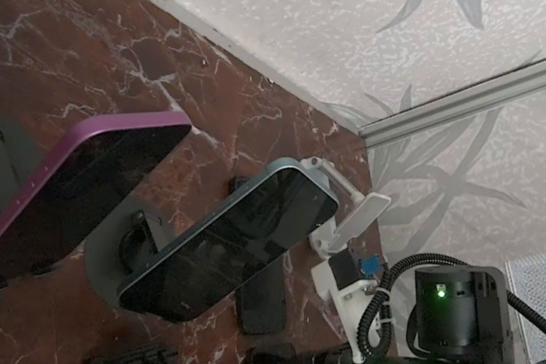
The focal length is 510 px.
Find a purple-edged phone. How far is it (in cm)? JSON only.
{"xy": [108, 150], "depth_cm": 23.5}
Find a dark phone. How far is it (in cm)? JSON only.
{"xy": [268, 216], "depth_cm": 32.6}
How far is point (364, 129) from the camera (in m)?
0.905
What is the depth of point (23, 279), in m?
0.312
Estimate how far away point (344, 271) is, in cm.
45.2
